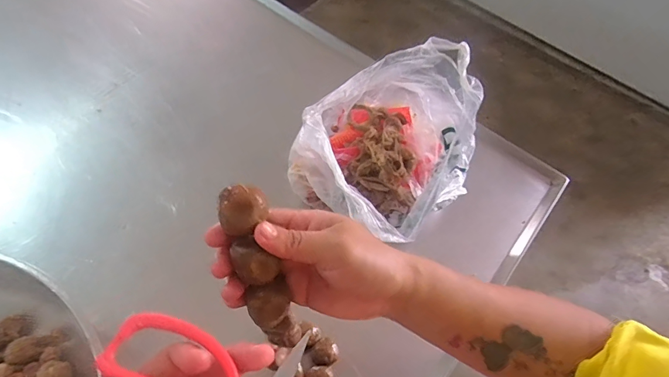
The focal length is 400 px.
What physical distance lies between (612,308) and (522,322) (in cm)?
140.3

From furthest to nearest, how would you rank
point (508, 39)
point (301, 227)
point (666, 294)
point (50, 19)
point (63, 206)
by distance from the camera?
point (508, 39), point (666, 294), point (50, 19), point (63, 206), point (301, 227)

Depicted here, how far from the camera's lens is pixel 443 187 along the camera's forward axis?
47.9 cm

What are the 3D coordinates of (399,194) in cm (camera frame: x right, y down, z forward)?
(8.9, 1.0, 54.3)

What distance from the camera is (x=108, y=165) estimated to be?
2.052 ft

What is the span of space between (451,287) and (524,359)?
0.295 ft

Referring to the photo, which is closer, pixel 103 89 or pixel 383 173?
pixel 383 173

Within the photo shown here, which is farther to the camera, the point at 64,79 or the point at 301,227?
the point at 64,79

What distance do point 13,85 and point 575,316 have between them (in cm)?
86.3

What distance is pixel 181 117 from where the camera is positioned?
70.0 cm

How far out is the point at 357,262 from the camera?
264 mm

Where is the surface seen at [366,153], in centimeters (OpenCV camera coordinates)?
(4.4, -4.5, 55.1)

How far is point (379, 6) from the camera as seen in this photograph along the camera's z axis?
1.995m

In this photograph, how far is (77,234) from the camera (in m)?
0.556

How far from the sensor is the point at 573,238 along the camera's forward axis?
1469 mm

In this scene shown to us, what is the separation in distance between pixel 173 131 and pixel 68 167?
0.526ft

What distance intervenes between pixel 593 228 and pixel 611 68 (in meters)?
0.807

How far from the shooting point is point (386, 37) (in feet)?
6.655

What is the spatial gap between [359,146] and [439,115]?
111 millimetres

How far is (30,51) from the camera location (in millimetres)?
733

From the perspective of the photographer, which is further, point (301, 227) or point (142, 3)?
point (142, 3)

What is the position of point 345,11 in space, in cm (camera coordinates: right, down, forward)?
(5.9, -86.2, 204.6)

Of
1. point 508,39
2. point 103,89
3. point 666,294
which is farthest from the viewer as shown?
point 508,39
